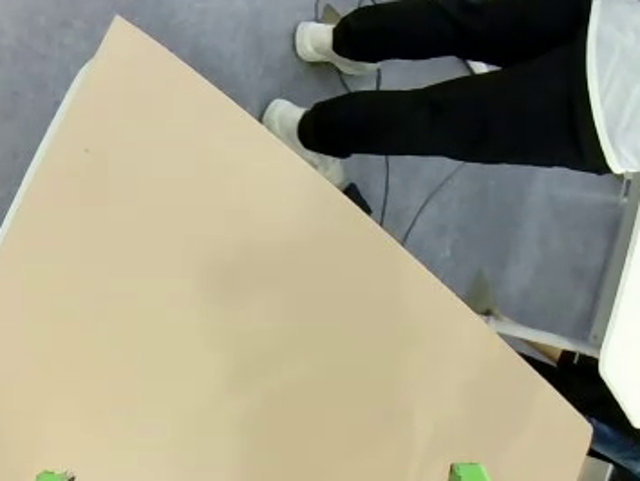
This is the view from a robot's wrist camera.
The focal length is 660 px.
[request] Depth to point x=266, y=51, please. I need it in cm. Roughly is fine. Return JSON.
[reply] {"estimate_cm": 160}
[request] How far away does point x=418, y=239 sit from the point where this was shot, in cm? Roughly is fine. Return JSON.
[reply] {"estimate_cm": 206}
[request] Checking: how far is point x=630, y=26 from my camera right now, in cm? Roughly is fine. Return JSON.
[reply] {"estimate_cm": 98}
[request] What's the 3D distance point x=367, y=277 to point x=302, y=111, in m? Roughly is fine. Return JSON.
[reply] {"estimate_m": 1.07}
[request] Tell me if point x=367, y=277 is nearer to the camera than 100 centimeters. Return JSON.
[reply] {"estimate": true}
